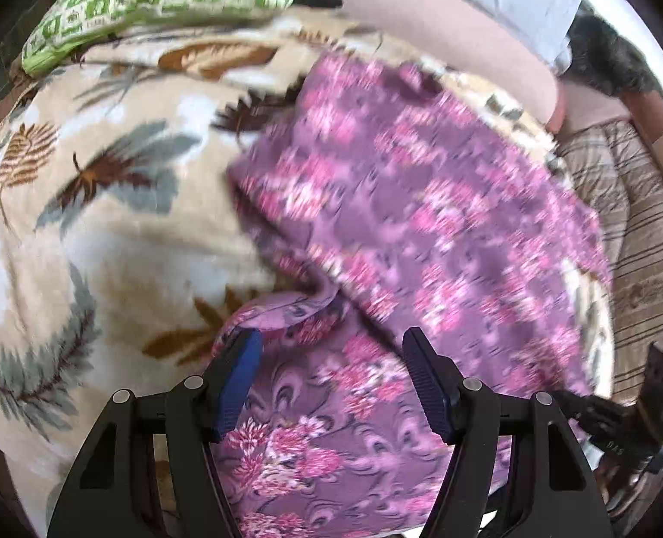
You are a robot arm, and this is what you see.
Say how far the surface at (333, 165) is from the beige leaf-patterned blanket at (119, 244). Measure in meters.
0.17
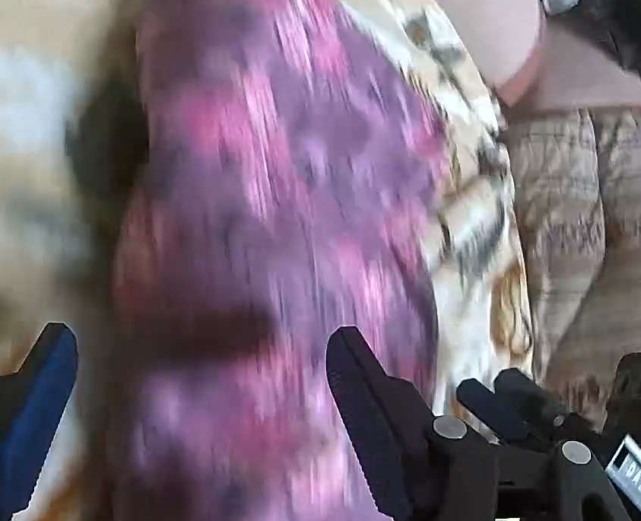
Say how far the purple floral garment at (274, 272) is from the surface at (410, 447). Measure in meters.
0.09
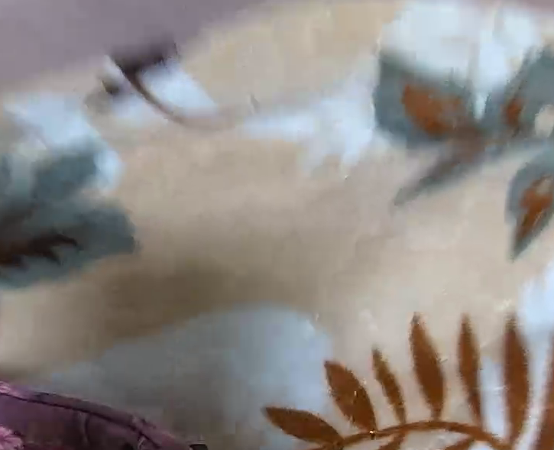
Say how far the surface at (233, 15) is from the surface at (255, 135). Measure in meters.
0.06
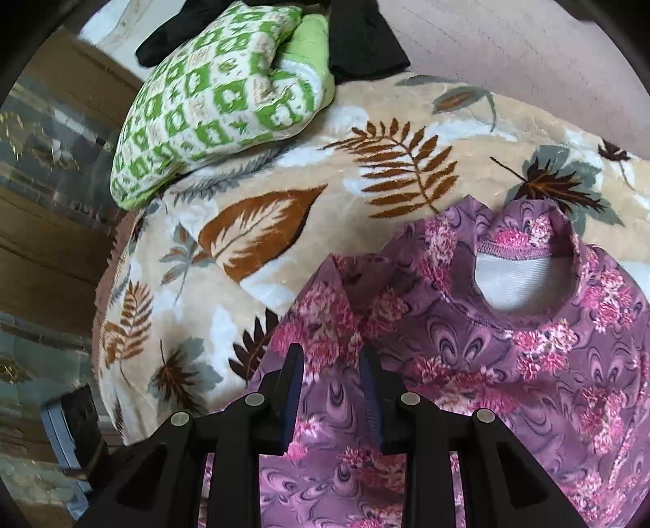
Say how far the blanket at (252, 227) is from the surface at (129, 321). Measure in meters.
0.30
